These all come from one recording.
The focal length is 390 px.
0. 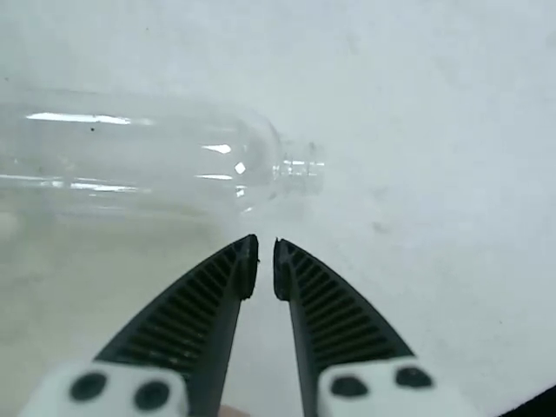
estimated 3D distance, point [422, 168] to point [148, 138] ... 4.5 in
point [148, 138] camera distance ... 6.2 in
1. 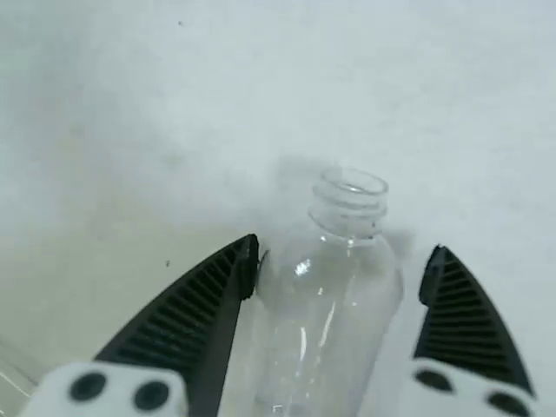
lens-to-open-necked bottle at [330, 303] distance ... 5.3 in
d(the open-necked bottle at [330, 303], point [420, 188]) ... 1.9 in
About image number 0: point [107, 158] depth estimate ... 6.2 in
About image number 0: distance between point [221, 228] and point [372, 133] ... 2.9 in
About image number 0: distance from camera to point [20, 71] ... 5.9 in
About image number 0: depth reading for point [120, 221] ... 6.5 in
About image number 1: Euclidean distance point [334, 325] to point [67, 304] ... 3.9 in
